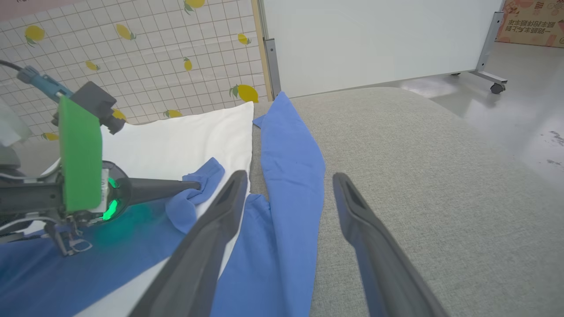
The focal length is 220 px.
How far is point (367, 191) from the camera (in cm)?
23.7
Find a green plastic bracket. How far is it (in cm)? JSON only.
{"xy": [79, 123], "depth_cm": 14.5}
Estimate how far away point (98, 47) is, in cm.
77.6
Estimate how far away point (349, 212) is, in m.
0.081
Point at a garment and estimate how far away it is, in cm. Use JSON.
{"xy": [265, 283], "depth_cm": 17.3}
